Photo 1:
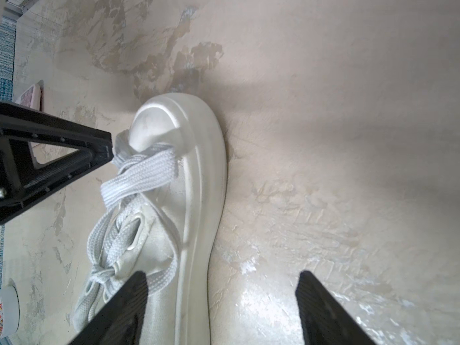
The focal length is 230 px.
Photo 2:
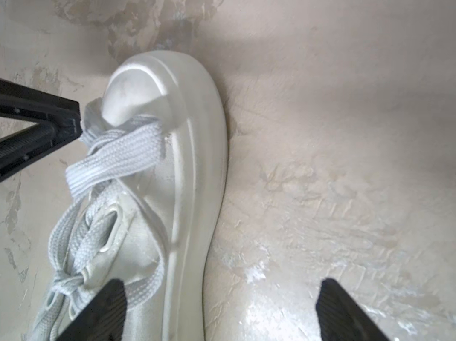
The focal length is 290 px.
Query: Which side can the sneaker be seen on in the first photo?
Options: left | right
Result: left
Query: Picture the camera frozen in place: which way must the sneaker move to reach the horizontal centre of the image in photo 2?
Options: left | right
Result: right
